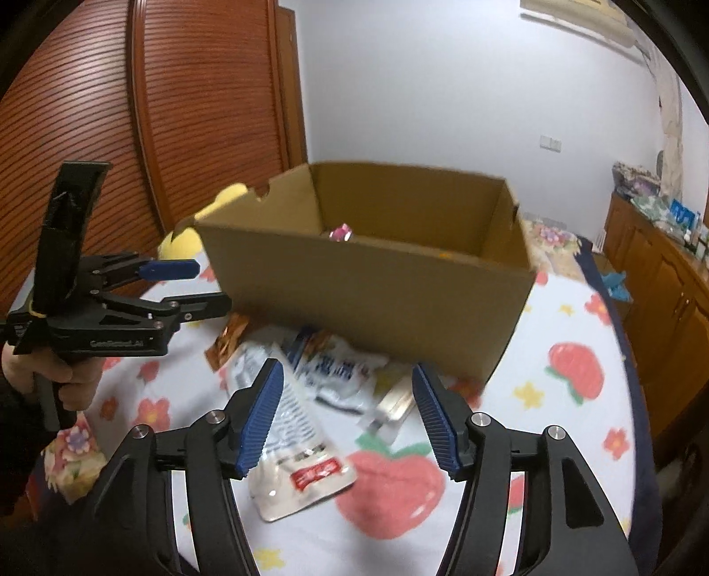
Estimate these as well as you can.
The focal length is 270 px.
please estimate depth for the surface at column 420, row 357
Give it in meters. around 0.222 m
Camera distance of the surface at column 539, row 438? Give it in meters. around 0.064 m
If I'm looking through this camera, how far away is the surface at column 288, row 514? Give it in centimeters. around 14.1 cm
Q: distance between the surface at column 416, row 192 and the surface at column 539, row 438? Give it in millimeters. around 353 mm
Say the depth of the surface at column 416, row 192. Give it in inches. around 14.1 in
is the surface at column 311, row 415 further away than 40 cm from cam no
